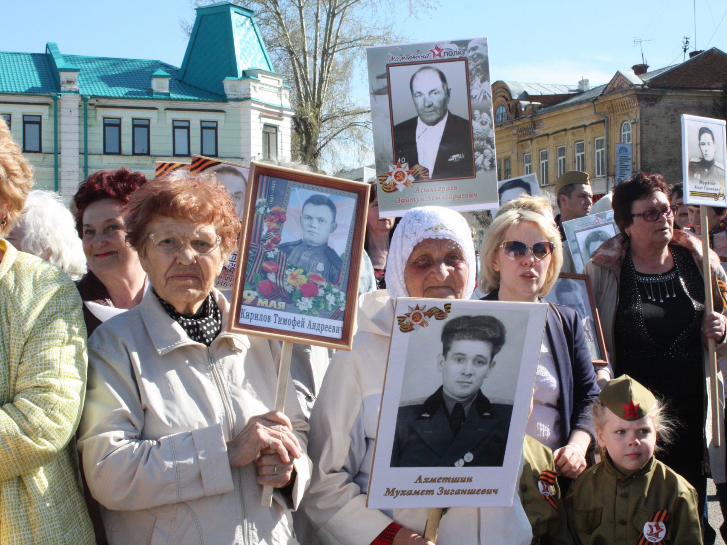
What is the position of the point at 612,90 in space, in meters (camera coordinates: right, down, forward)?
(12.51, -9.15, 39.88)

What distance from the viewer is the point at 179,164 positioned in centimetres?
431

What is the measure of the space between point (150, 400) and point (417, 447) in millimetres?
805

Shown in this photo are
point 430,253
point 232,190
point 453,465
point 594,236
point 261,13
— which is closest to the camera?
point 453,465

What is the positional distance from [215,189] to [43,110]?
31.4 metres

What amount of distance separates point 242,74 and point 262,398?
31216 millimetres

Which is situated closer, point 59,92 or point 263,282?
point 263,282

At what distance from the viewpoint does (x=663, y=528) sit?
3102 mm

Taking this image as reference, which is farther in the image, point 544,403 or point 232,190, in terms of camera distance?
point 232,190

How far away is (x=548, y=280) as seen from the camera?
3.67 meters

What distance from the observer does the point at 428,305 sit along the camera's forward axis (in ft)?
7.53

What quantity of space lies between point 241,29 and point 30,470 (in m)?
32.4

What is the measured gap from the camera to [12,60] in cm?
3288

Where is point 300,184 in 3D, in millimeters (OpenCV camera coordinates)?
(-200, -280, 2539)

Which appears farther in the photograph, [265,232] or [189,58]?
[189,58]

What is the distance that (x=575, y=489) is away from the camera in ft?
10.4

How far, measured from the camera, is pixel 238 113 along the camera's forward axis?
32.2 metres

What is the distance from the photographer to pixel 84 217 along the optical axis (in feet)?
11.8

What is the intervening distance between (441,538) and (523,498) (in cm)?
51

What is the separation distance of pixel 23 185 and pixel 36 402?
2.31 ft

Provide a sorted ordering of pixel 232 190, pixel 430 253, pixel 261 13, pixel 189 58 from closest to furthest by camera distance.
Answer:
pixel 430 253, pixel 232 190, pixel 261 13, pixel 189 58

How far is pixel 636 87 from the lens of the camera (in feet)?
125

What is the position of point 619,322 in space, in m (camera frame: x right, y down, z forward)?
(1.41, 0.28, 4.38)
